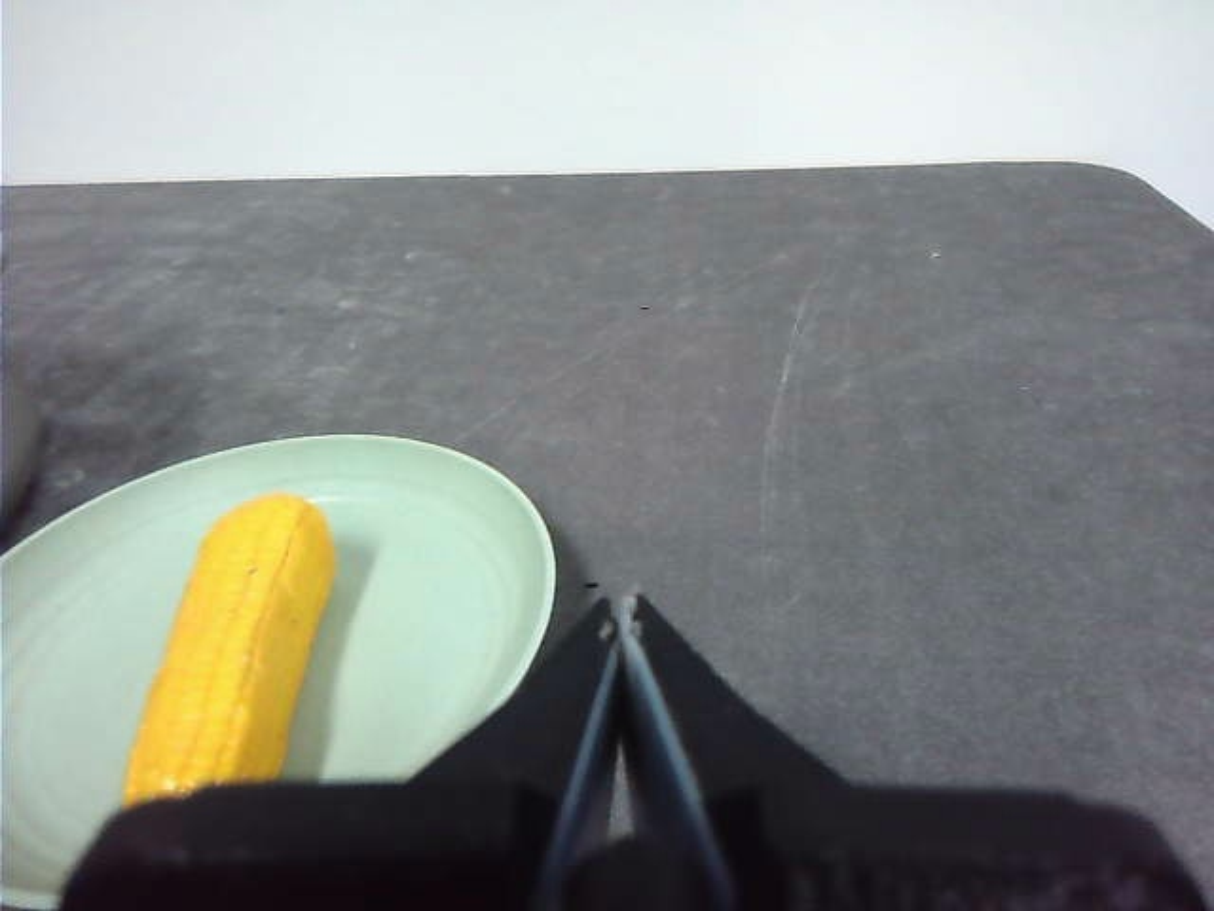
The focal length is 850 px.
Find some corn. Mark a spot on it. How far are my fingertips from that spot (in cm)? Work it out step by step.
Where the fingertips would meet: pixel (629, 658), depth ≈ 12.3 cm
Corn: pixel (220, 701), depth ≈ 22.6 cm
Ahead = object depth − fingertip depth = 22.6 − 12.3 = 10.3 cm
Right of the fingertips ≈ -10.7 cm
Down from the fingertips ≈ 3.6 cm
Total distance = √(ahead² + right² + down²) = √(10.3² + (-10.7)² + 3.6²) = 15.3 cm
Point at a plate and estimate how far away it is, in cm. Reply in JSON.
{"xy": [441, 602], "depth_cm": 30.2}
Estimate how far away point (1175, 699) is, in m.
0.259
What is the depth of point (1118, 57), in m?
0.664
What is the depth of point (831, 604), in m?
0.299
